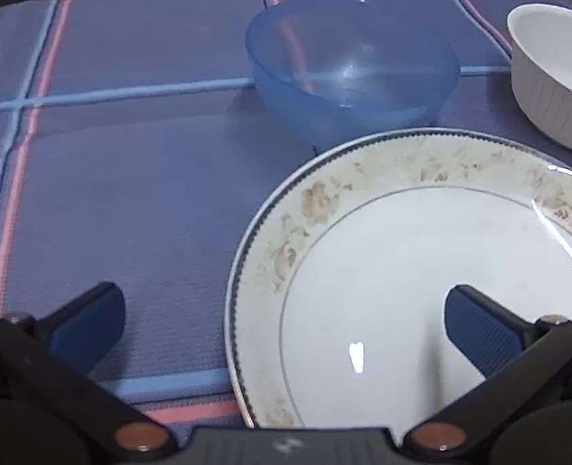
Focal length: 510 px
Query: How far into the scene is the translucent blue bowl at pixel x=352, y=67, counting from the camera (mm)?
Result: 270 millimeters
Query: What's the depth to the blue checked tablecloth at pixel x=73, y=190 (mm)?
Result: 206 millimeters
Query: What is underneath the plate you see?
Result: A blue cloth with pink and light blue stripes is underneath the plate.
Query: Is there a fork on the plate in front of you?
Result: No, there is no fork on the plate.
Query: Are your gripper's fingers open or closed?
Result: My gripper's fingers are open.
